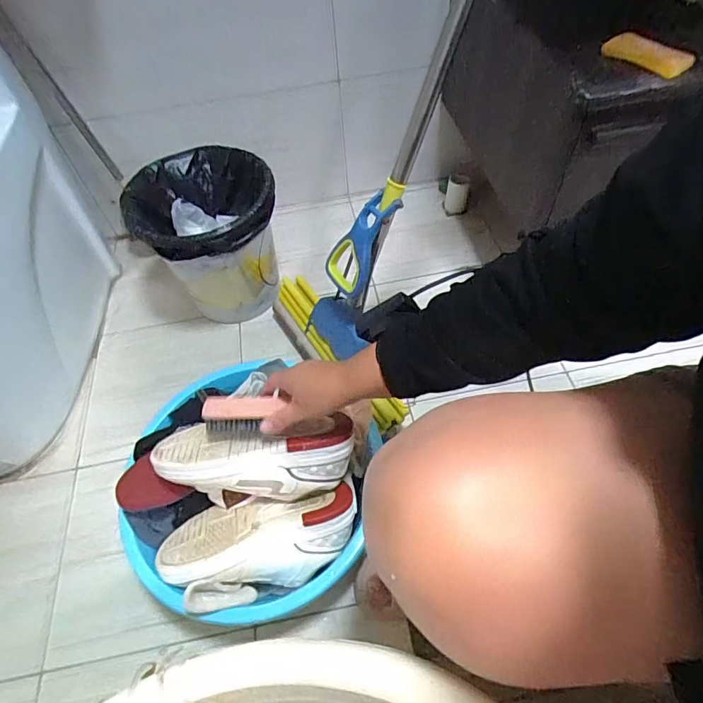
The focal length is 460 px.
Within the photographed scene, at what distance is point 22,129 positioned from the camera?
0.77m

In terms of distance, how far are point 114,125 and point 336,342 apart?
2.247ft

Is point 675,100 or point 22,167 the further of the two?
point 22,167

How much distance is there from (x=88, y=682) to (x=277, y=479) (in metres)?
0.39

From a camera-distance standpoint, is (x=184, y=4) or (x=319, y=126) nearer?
(x=184, y=4)

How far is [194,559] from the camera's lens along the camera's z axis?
0.55 m

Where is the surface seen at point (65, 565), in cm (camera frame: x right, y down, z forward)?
(-44.3, 33.1, 70.9)

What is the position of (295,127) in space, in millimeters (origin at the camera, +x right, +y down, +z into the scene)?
(-134, -533, 1091)

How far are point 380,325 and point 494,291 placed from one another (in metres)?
0.12

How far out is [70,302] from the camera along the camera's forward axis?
0.87 meters

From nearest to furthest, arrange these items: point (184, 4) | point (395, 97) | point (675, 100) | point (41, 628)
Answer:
point (675, 100) → point (41, 628) → point (184, 4) → point (395, 97)

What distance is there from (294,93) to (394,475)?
3.160ft

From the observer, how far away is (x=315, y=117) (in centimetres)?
105.7

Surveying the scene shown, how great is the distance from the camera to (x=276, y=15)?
3.051 feet

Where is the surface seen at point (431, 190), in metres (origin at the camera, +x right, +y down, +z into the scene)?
(0.199, -0.402, 1.144)

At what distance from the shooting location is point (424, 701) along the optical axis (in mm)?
305

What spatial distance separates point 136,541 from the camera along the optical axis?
59.6cm

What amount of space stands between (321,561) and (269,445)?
175 millimetres

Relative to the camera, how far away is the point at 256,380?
679 mm

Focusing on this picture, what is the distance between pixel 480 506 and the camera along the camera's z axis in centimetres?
25.7

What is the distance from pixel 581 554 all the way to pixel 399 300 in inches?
11.79

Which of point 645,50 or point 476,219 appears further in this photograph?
point 476,219

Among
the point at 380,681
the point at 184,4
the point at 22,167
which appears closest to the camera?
the point at 380,681
